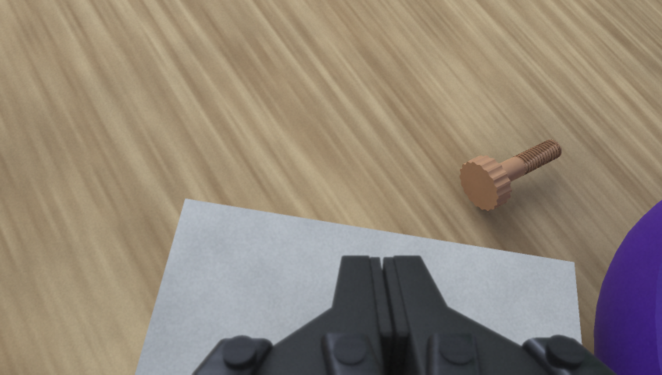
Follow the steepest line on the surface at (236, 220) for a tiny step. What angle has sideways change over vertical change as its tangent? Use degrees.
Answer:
90
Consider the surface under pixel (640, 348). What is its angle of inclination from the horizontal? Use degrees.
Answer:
89
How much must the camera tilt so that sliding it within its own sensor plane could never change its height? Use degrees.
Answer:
22
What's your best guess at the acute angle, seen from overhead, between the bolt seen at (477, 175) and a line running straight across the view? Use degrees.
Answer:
27
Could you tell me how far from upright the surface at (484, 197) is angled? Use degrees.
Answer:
0
